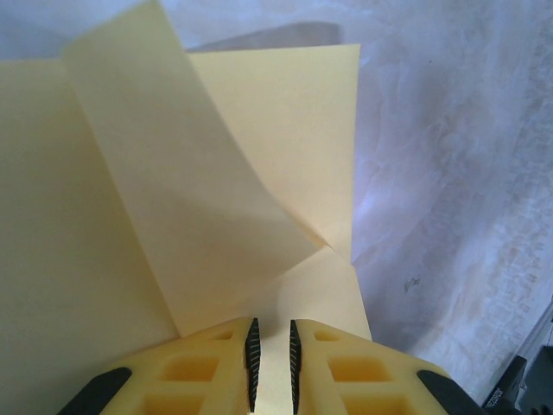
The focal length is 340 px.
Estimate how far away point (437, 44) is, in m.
0.12
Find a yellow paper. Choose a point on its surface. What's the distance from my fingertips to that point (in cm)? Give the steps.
Where the fingertips would meet: at (273, 334), depth ≈ 9.4 cm
Yellow paper: at (218, 238), depth ≈ 7.8 cm
Ahead = object depth − fingertip depth = 7.8 − 9.4 = -1.6 cm
Right of the fingertips ≈ -1.3 cm
Down from the fingertips ≈ -2.8 cm
Straight-line distance = √(ahead² + right² + down²) = √((-1.6)² + (-1.3)² + (-2.8)²) = 3.5 cm
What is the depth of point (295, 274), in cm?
9.9
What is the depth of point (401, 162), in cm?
12.4
